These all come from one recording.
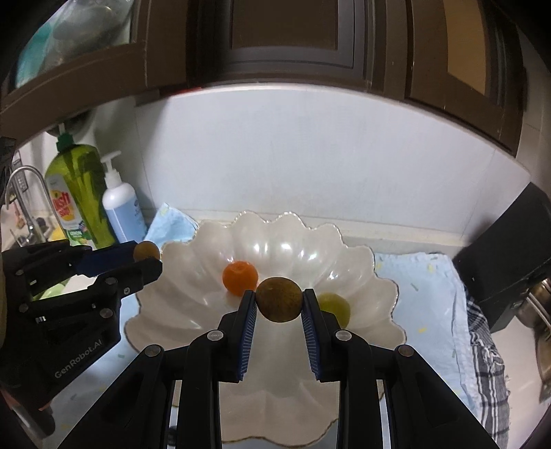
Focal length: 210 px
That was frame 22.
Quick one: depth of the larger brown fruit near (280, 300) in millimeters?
104
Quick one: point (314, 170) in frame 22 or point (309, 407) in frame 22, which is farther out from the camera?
point (314, 170) in frame 22
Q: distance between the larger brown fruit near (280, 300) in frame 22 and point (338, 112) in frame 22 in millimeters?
230
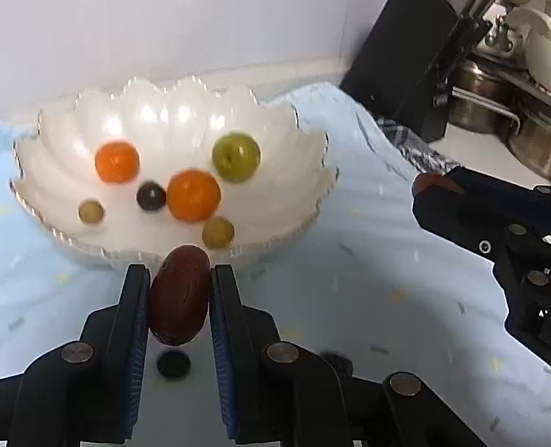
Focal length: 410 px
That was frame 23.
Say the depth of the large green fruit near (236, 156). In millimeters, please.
381
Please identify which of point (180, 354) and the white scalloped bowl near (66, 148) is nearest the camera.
point (180, 354)
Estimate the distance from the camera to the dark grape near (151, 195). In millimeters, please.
342
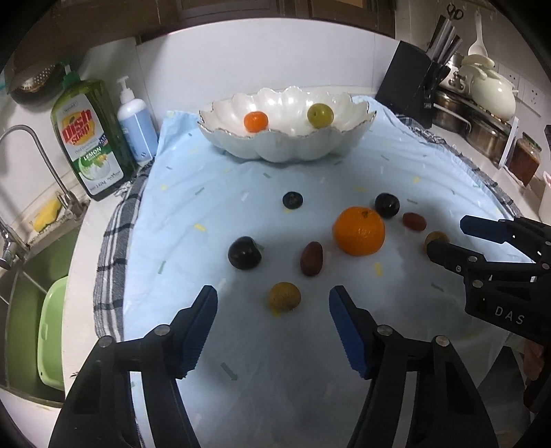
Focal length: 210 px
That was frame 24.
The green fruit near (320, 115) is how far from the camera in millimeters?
322
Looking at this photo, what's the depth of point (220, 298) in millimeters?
161
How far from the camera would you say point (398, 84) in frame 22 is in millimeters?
226
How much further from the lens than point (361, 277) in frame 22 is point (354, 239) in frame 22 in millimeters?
81
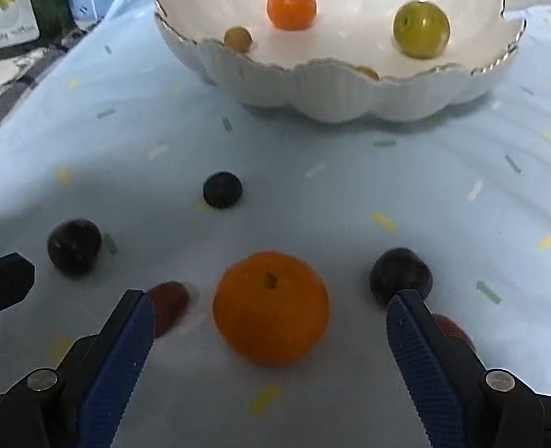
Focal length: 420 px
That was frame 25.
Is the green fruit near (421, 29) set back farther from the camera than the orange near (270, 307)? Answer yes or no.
yes
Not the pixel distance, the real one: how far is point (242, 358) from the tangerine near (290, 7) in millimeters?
295
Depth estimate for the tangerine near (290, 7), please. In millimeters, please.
334
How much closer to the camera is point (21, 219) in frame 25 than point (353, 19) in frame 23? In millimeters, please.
374
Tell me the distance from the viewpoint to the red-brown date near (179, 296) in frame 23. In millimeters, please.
114
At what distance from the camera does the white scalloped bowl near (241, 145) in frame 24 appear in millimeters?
235
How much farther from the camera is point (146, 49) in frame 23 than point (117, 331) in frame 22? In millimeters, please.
343
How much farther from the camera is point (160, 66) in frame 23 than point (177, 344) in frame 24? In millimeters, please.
376
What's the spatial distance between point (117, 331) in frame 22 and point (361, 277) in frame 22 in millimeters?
243
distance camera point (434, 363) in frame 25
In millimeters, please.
86
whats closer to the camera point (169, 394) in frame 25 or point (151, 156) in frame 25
point (169, 394) in frame 25
